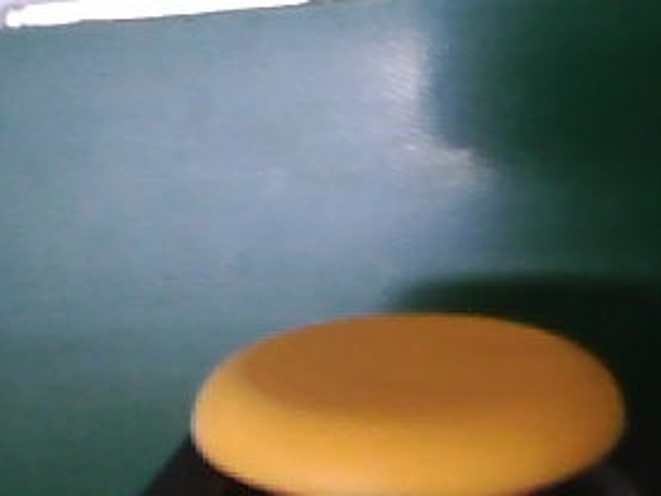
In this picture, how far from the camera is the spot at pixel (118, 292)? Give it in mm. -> I'd estimate 164 mm.
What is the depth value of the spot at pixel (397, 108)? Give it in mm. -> Around 154 mm.
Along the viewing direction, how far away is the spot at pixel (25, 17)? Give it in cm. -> 16.7 cm from the camera.
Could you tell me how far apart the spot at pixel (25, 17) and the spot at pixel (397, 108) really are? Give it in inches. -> The distance is about 2.2 in.
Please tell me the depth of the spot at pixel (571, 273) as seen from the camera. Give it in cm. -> About 15.1 cm.
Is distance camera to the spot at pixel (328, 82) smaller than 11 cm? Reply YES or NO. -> NO
